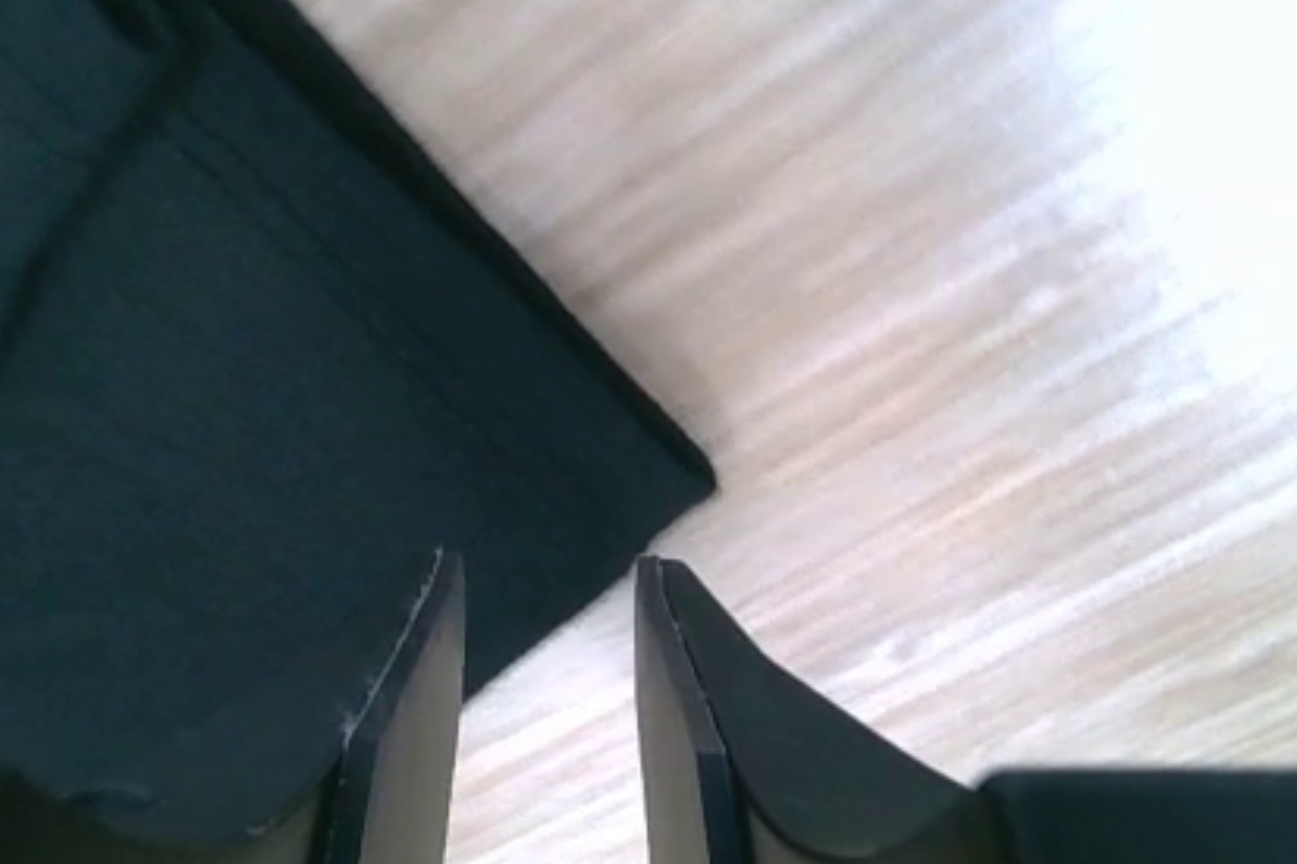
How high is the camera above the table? about 0.178 metres
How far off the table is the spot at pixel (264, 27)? about 0.000 metres
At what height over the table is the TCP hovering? about 0.046 metres
